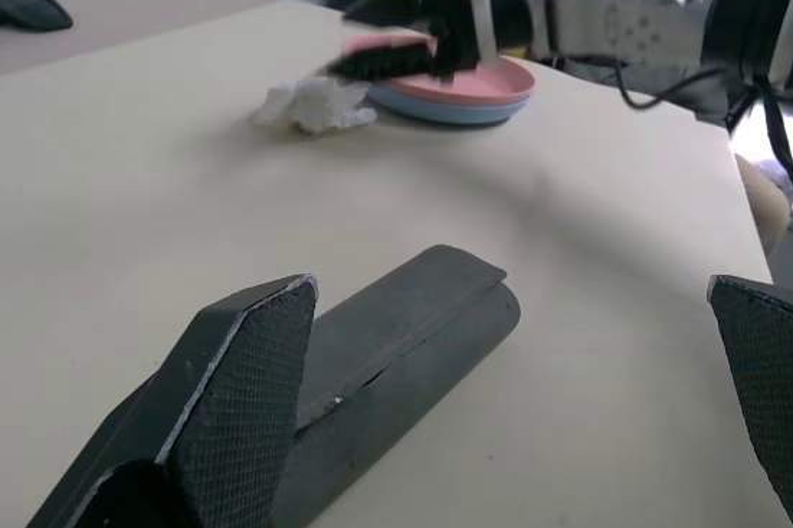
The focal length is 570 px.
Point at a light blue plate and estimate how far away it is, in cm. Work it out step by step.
Position in the image: (432, 110)
Edge pixels: (373, 101), (512, 114)
Span in the image = √((512 - 373)² + (114 - 101)²) = 140 px
Real span ≈ 13.3 cm
Distance from the camera = focal length × real span / span in the image = 570 × 13.3 / 140 = 54.1 cm
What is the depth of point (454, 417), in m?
0.252
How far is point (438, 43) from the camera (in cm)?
38.2
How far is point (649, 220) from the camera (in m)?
0.438
